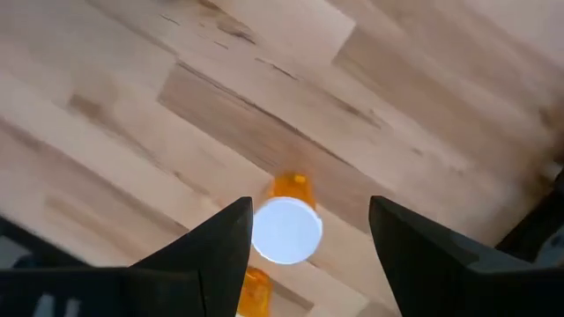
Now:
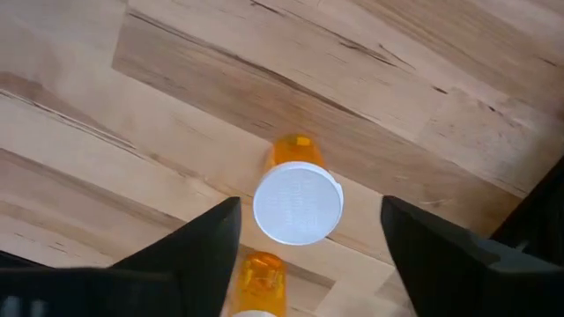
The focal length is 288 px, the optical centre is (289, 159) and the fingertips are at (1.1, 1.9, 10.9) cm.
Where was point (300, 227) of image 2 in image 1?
[287, 250]
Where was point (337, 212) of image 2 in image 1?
[314, 241]
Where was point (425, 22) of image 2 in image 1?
[409, 98]
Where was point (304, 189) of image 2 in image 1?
[292, 220]
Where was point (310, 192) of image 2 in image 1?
[297, 223]
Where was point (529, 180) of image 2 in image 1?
[489, 237]
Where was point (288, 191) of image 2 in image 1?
[280, 220]
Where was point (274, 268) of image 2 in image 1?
[262, 283]
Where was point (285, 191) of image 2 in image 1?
[278, 219]
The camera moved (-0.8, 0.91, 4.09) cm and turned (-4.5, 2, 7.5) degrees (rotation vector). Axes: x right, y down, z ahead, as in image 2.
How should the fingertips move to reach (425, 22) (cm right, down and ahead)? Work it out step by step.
Match in image 1: (409, 98)
Lens distortion: small
Without the rotation = (409, 98) rotated by (4.5, -2, -7.5) degrees = (389, 60)
Disparity in y = 60 − 22 = 38 px
Pixels from centre = 60 − 159 = -99 px
Depth = (focal length × move down − pixels from centre × move ahead) ÷ disparity = (288 × 0.91 − (-99) × 4.09) ÷ 38 = (262.08 − (-404.91)) ÷ 38 = 666.99 ÷ 38 = 17.6 cm
Right of the camera = (x − centre x) × depth ÷ focal length = (425 − 289) × 17.6 ÷ 288 = 8.3 cm
Down from the camera = (y − centre y) × depth ÷ focal length = (22 − 159) × 17.6 ÷ 288 = -8.4 cm
From the fingertips = (right, down, depth) − fingertips = (8.3, -8.4, 17.6) − (1.1, 1.9, 10.9) = (7.2, -10.3, 6.7) cm
Between the fingers? no
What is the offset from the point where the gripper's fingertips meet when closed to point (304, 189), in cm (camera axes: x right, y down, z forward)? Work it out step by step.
Match in image 1: (292, 220)
Lens distortion: small
Without the rotation = (292, 220) rotated by (4.5, -2, -7.5) degrees = (288, 197)
Disparity in x = 288 − 304 = -16 px
Pixels from centre = 288 − 289 = -1 px
Depth = (focal length × move right − pixels from centre × move ahead) ÷ disparity = (288 × (-0.8) − (-1) × 4.09) ÷ (-16) = (-230.4 − (-4.09)) ÷ (-16) = -226.31 ÷ (-16) = 14.1 cm
Right of the camera = (x − centre x) × depth ÷ focal length = (304 − 289) × 14.1 ÷ 288 = 0.7 cm
Down from the camera = (y − centre y) × depth ÷ focal length = (189 − 159) × 14.1 ÷ 288 = 1.5 cm
From the fingertips = (right, down, depth) − fingertips = (0.7, 1.5, 14.1) − (1.1, 1.9, 10.9) = (-0.4, -0.4, 3.2) cm
Between the fingers? no
